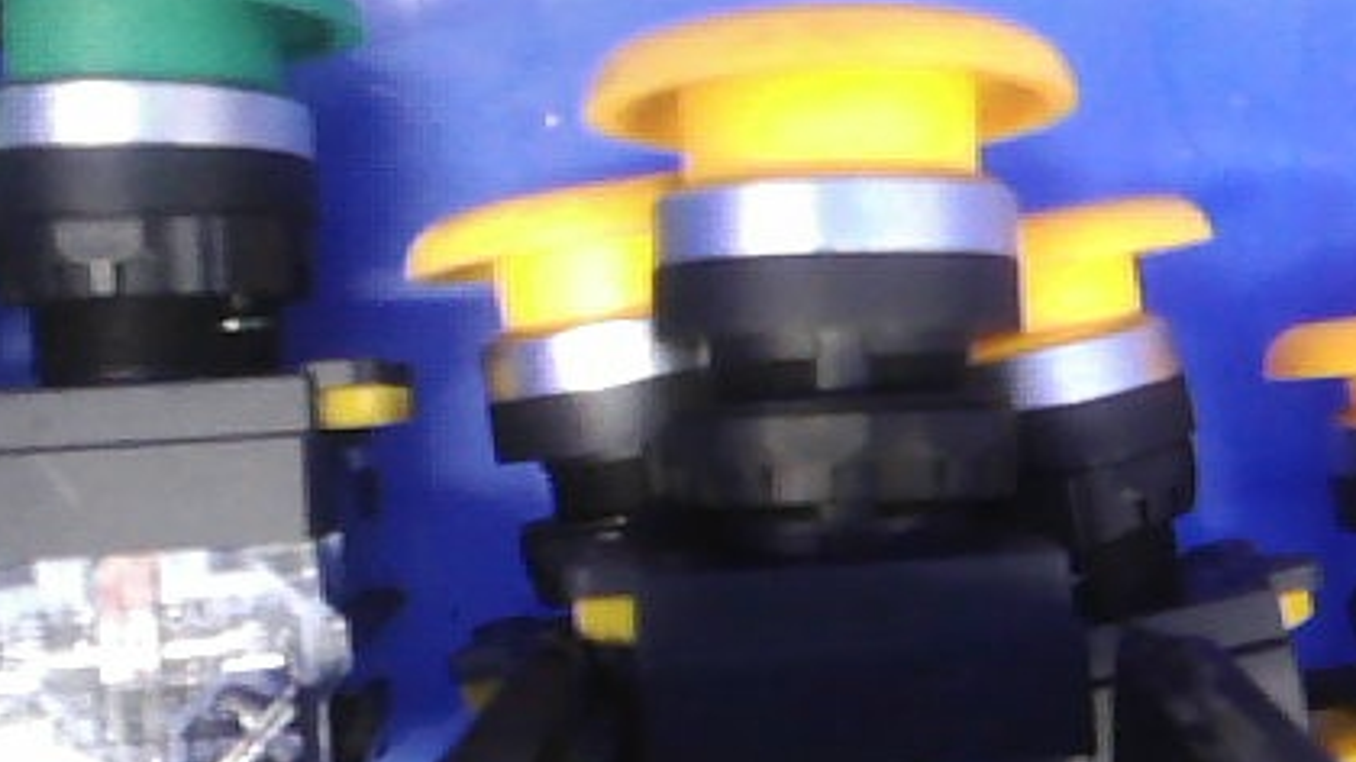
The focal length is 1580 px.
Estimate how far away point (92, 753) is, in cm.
13.5
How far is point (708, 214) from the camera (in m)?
0.117
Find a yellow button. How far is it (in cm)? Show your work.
Position in the image: (802, 88)
Endpoints: (588, 99), (1072, 82)
Apparent size = √((1072 − 588)² + (99 − 82)²) = 484 px
Actual size ≈ 3.8 cm
Distance from the camera = focal length × actual size ÷ apparent size = 1580 × 3.8 ÷ 484 = 12.4 cm
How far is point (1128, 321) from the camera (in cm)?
14.6
